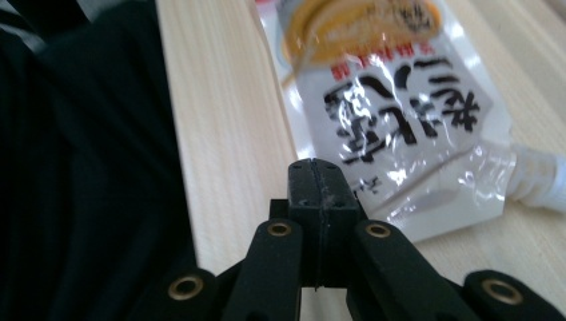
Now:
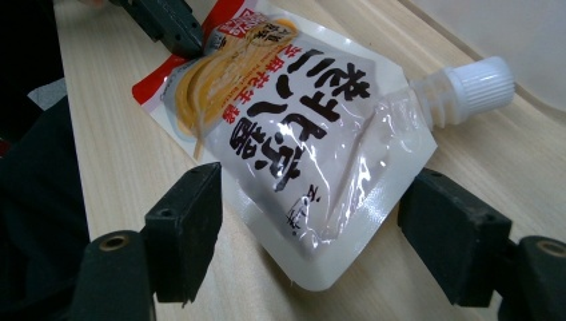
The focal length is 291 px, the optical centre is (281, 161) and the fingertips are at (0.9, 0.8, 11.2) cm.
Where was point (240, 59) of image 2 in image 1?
[375, 22]
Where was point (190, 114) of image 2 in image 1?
[299, 43]
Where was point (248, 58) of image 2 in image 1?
[384, 27]
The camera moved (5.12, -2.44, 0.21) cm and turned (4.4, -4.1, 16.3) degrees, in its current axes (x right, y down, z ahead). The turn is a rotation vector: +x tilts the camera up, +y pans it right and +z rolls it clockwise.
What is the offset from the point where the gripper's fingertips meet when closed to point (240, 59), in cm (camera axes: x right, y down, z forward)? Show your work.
In image 1: (375, 22)
Lens distortion: small
Without the rotation = (375, 22) rotated by (-4.4, 4.1, -16.3) degrees = (355, 23)
Disparity in x = 355 - 240 = 115 px
Pixels from centre = 355 - 281 = 74 px
Depth = (focal length · move right - pixels from centre · move ahead) / disparity = (291 · 5.12 - 74 · 0.21) / 115 = (1489.92 - 15.54) / 115 = 1474.38 / 115 = 12.8 cm
Right of the camera = (x - centre x) · depth / focal length = (240 - 281) · 12.8 / 291 = -1.8 cm
Down from the camera = (y - centre y) · depth / focal length = (59 - 161) · 12.8 / 291 = -4.5 cm
Offset = (right, down, depth) - fingertips = (-1.8, -4.5, 12.8) - (0.9, 0.8, 11.2) = (-2.7, -5.3, 1.6) cm
Between the fingers? no
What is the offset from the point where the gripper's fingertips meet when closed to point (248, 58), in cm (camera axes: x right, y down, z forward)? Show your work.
In image 1: (384, 27)
Lens distortion: small
Without the rotation = (384, 27) rotated by (-4.4, 4.1, -16.3) degrees = (365, 24)
Disparity in x = 365 - 248 = 117 px
Pixels from centre = 365 - 281 = 84 px
Depth = (focal length · move right - pixels from centre · move ahead) / disparity = (291 · 5.12 - 84 · 0.21) / 117 = (1489.92 - 17.64) / 117 = 1472.28 / 117 = 12.6 cm
Right of the camera = (x - centre x) · depth / focal length = (248 - 281) · 12.6 / 291 = -1.4 cm
Down from the camera = (y - centre y) · depth / focal length = (58 - 161) · 12.6 / 291 = -4.5 cm
Offset = (right, down, depth) - fingertips = (-1.4, -4.5, 12.6) - (0.9, 0.8, 11.2) = (-2.3, -5.3, 1.4) cm
Between the fingers? no
